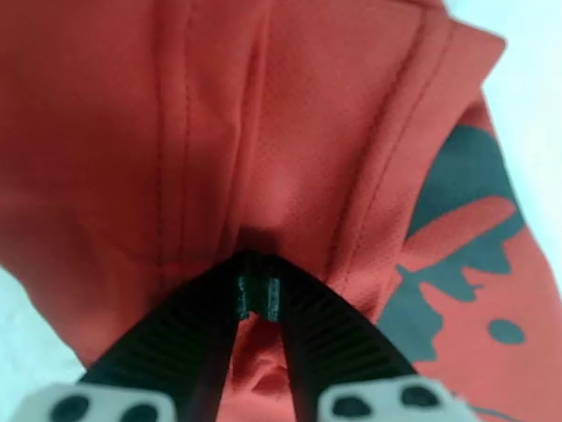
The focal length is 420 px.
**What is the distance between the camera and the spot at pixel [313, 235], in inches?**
5.0 in

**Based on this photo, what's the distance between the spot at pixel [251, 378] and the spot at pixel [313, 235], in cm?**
5.3 cm

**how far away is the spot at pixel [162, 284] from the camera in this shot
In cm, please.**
13.2 cm

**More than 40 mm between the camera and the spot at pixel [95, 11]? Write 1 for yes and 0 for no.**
1

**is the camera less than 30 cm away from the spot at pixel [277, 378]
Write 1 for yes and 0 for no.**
1

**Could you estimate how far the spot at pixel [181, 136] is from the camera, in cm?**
11.1 cm

